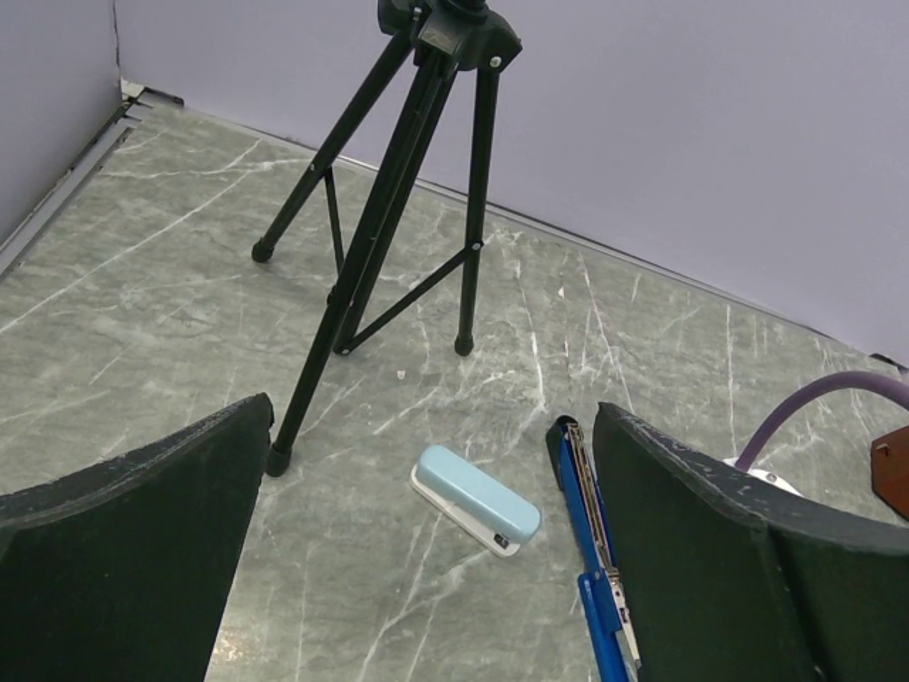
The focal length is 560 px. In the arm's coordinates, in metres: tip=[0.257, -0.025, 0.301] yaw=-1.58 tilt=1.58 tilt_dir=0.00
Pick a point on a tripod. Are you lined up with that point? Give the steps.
Tripod: pixel (452, 36)
Spot straight below the gripper: (279, 638)
Error right in the picture ≈ -0.004 m
Error up in the picture ≈ 0.202 m
Picture right, in the arm's axes = (cos(yaw), sin(yaw)) = (cos(-1.58), sin(-1.58)) = (-0.009, -1.000)
Picture up, in the arm's axes = (-sin(yaw), cos(yaw)) = (1.000, -0.009)
Move = error right · picture right + error up · picture up = -0.004 · (-0.009, -1.000) + 0.202 · (1.000, -0.009) = (0.202, 0.002) m
Target = tip + move = (0.257, -0.025) + (0.202, 0.002) = (0.459, -0.023) m
Distance to move = √(0.202² + 0.002²) = 0.202 m
Lined up (within 0.02 m)? 0.202 ≥ 0.02, so no
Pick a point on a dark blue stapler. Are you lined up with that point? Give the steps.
Dark blue stapler: pixel (573, 465)
Spot straight below the gripper: (279, 638)
Error right in the picture ≈ 0.222 m
Error up in the picture ≈ 0.156 m
Picture right, in the arm's axes = (cos(yaw), sin(yaw)) = (cos(-1.58), sin(-1.58)) = (-0.009, -1.000)
Picture up, in the arm's axes = (-sin(yaw), cos(yaw)) = (1.000, -0.009)
Move = error right · picture right + error up · picture up = 0.222 · (-0.009, -1.000) + 0.156 · (1.000, -0.009) = (0.154, -0.223) m
Target = tip + move = (0.257, -0.025) + (0.154, -0.223) = (0.411, -0.248) m
Distance to move = √(0.154² + (-0.223)²) = 0.271 m
Lined up (within 0.02 m)? 0.271 ≥ 0.02, so no
